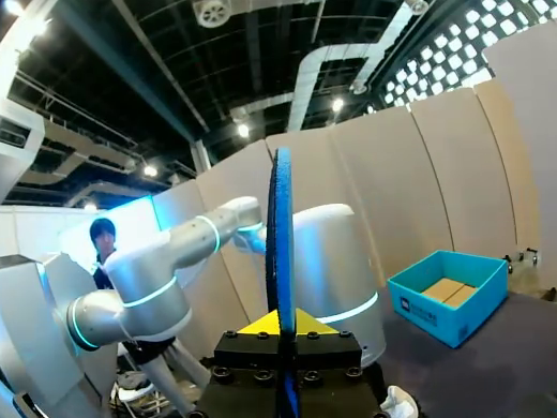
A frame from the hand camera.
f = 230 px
Question: From where this photo was taken, how far away is the point at (x=424, y=328)?
Answer: 53 centimetres

Question: In this picture, how far from the camera is the point at (x=132, y=363)?
Answer: 135 centimetres

Question: What is the depth value of the point at (x=359, y=205)?
Answer: 192 centimetres

Question: In this photo, does the point at (x=395, y=257) lie less than 100 centimetres from the point the shot was taken from? Yes or no?
Answer: no

Question: What's the camera's distance to the point at (x=210, y=352)?
Answer: 195 centimetres

Question: Between the point at (x=132, y=363) and the point at (x=464, y=130), what's the distance?
Answer: 369 centimetres

Question: What depth would a depth sensor at the camera report for the point at (x=464, y=130)?
Answer: 145 centimetres

